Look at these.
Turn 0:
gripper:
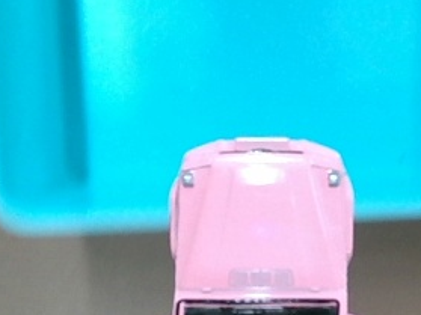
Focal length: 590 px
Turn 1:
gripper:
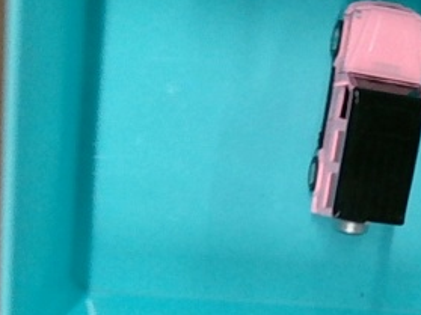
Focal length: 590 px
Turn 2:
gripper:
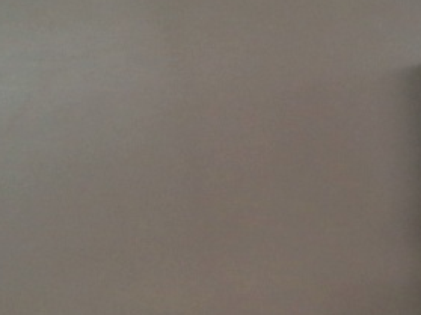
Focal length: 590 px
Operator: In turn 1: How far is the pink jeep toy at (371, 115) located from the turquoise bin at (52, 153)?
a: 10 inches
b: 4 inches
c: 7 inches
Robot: c
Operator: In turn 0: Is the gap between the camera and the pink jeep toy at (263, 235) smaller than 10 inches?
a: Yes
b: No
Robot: a
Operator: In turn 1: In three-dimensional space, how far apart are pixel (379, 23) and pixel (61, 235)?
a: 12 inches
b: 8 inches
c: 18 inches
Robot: b
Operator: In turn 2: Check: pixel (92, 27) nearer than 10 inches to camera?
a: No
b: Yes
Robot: a
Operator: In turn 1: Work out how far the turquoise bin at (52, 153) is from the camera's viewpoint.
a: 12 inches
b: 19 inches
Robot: a
